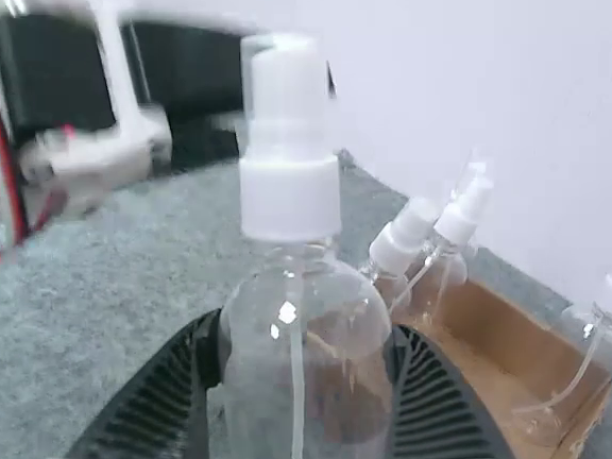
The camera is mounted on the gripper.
Question: From the camera's point of view, which is nearer: the surface at [46, 323] or the surface at [278, 18]?
Answer: surface at [46, 323]

Question: What's the depth to the surface at [530, 370]? [inches] Just the number.
Answer: 13.8

Question: With the surface at [7, 0] as zero, what's the depth of the surface at [605, 414]? [inches] Just the number.
Answer: 9.6

Question: Judging from the image, how far is the surface at [7, 0] from the surface at [278, 18]? [inches] Just the number.
Answer: 23.6

